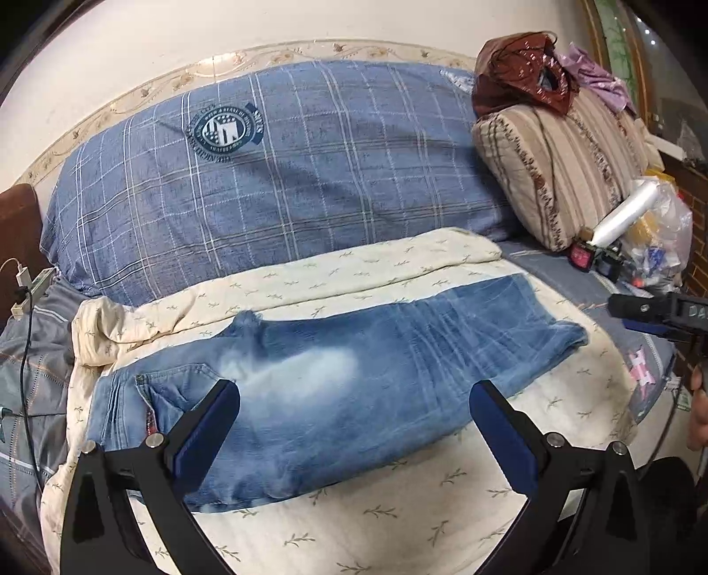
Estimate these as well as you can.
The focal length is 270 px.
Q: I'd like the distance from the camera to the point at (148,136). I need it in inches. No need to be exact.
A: Roughly 14 inches.
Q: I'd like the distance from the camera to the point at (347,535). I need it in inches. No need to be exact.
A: Roughly 6 inches.
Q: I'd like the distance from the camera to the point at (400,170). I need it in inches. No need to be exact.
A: Roughly 19 inches.
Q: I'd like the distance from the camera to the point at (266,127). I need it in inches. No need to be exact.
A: Roughly 16 inches.
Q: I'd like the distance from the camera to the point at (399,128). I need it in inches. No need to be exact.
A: Roughly 19 inches.
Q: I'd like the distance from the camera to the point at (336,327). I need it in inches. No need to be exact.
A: Roughly 13 inches.
